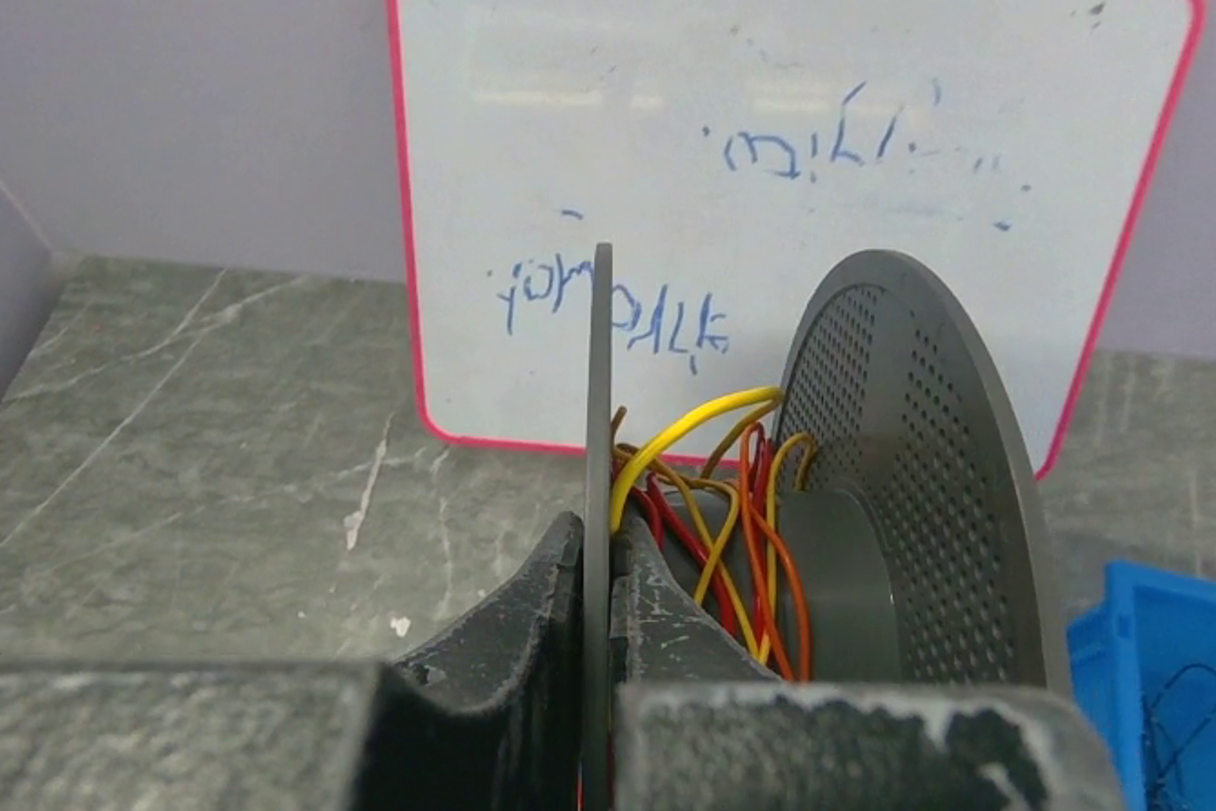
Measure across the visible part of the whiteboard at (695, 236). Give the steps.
Actual size ≈ 41.8 cm
Edge pixels: (408, 236), (1127, 236)
Size in the image = 1127 - 408 = 719 px
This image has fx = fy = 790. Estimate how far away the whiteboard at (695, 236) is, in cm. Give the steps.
Distance from the camera = focal length · actual size / size in the image = 790 · 41.8 / 719 = 45.9 cm
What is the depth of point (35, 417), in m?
0.555
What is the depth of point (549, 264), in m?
0.474
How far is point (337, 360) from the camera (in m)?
0.587
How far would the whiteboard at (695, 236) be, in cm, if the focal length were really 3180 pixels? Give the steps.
Distance from the camera = focal length · actual size / size in the image = 3180 · 41.8 / 719 = 184.9 cm
